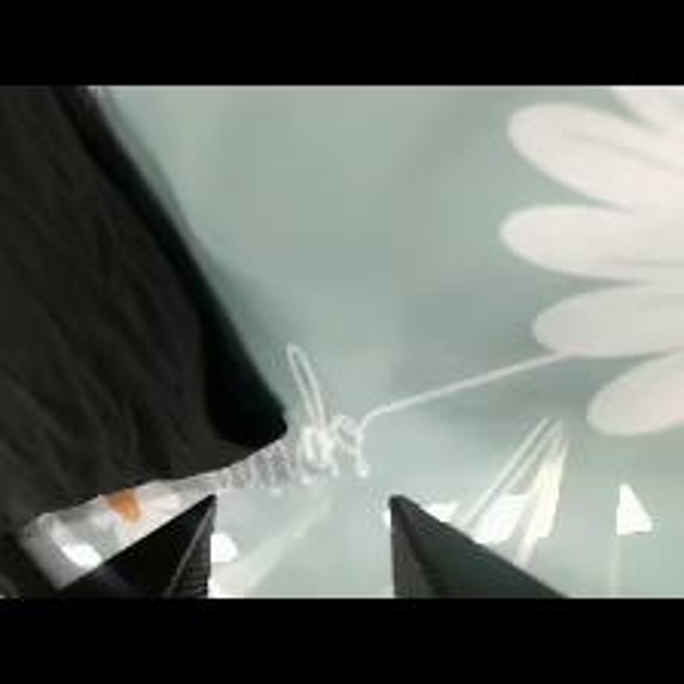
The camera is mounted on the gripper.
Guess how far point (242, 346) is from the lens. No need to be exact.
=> Somewhere near 23 cm.
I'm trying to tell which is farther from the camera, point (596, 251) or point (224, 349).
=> It's point (224, 349).
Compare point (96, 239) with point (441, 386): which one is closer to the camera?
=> point (441, 386)
